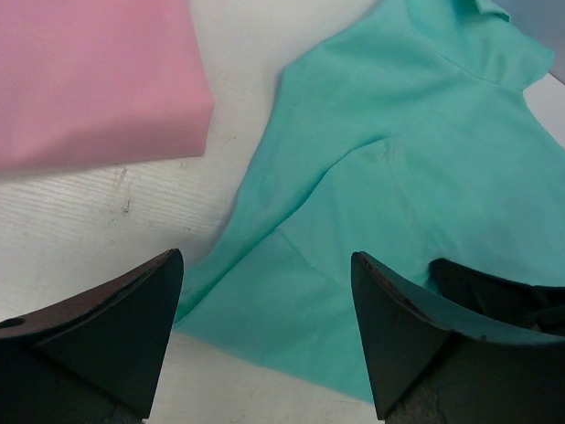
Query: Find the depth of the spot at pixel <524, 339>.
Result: 0.061 m.
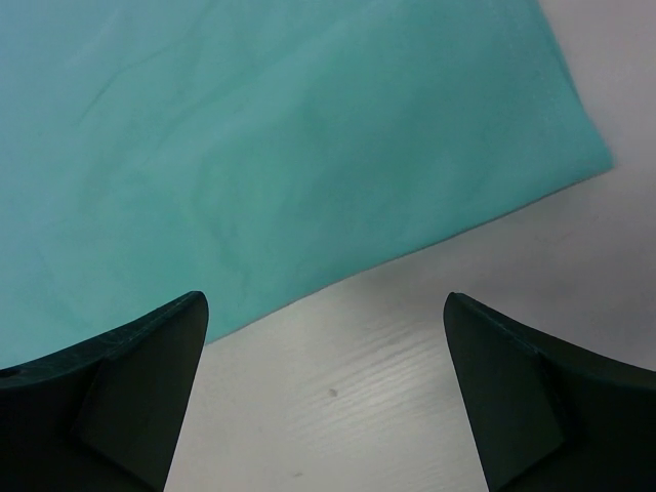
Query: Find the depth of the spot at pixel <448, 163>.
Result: 0.195 m.
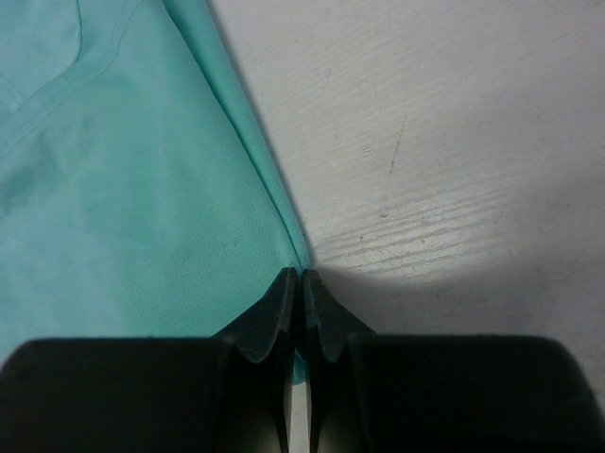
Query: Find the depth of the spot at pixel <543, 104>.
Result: 0.112 m.
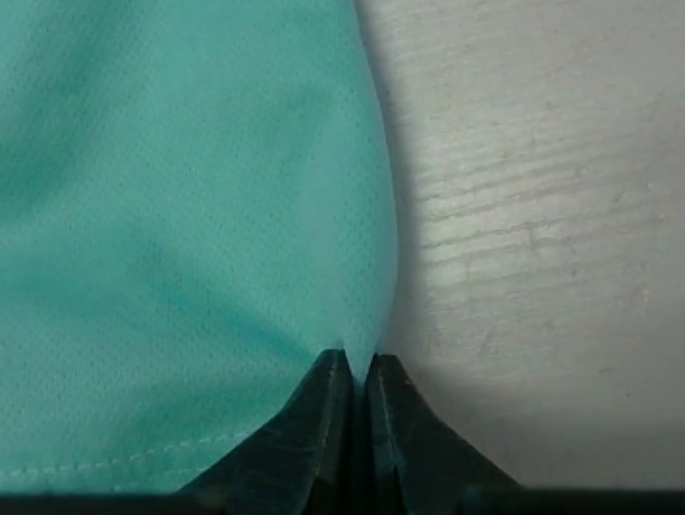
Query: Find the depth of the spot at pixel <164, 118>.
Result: 0.163 m.
